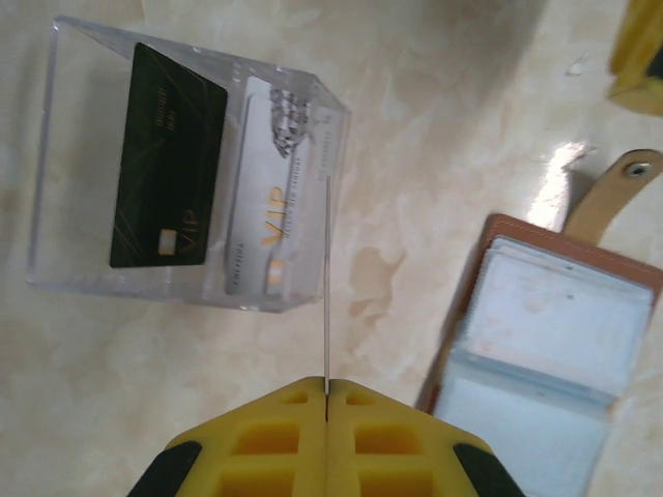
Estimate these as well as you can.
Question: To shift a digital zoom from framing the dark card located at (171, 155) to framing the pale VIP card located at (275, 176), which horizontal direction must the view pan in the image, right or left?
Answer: right

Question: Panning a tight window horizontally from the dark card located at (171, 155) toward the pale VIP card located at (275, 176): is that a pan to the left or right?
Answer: right

